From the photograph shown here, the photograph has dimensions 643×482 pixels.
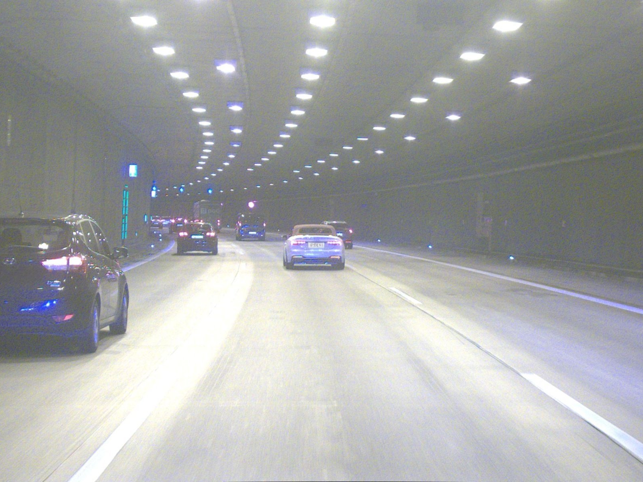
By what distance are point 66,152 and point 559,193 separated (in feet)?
65.2

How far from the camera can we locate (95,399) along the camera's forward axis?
11.9m

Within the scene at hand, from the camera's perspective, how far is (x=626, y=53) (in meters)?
27.3

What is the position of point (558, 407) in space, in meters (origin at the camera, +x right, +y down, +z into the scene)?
(1.94, 1.36, 11.25)

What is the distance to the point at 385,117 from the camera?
46.6 metres

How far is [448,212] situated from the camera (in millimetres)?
75751

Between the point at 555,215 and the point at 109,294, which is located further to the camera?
the point at 555,215

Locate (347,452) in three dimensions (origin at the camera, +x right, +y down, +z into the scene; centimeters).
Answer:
(17, 139, 914)

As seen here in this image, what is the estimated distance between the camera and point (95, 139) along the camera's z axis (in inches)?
1717

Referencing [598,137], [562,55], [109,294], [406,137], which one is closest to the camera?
[109,294]

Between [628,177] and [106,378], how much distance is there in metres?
29.5

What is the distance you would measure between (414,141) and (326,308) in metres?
37.6

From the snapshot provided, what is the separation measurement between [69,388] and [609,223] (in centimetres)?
3213

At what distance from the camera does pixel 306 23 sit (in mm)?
25053

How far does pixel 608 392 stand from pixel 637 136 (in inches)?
1062

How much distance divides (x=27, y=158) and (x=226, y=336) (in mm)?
15224

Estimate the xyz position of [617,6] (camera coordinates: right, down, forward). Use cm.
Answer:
(468, -368, 2169)

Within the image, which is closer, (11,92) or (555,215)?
(11,92)

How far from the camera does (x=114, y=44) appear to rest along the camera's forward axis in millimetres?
29342

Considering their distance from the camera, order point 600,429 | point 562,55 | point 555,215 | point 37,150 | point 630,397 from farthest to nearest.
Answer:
point 555,215
point 37,150
point 562,55
point 630,397
point 600,429

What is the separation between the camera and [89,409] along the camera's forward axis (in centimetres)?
1120

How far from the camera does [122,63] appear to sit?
109ft

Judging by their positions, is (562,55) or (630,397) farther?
(562,55)
